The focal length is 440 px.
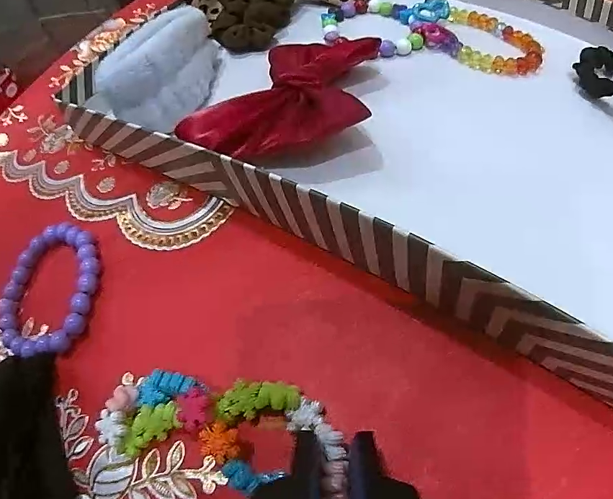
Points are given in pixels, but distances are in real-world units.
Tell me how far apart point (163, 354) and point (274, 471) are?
0.198 feet

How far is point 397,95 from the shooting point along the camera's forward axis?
0.21 metres

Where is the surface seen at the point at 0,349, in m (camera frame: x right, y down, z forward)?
(-0.148, 0.040, 0.173)

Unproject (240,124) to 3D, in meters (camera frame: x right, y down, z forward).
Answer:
(-0.028, -0.054, 0.183)

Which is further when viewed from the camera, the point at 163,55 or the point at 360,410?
the point at 163,55

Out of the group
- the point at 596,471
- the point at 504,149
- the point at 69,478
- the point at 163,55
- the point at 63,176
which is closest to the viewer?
the point at 596,471

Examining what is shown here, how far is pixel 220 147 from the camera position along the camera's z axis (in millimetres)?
177

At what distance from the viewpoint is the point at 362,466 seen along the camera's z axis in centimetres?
9.7

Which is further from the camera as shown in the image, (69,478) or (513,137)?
(513,137)

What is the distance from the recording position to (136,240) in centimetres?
18.8

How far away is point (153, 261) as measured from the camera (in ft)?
0.59

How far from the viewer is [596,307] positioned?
130 millimetres

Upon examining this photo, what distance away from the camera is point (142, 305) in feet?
0.55

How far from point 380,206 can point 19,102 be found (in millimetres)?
308

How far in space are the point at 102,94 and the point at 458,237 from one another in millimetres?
176

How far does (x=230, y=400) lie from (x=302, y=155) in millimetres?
110

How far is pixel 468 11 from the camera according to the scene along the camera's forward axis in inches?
9.42
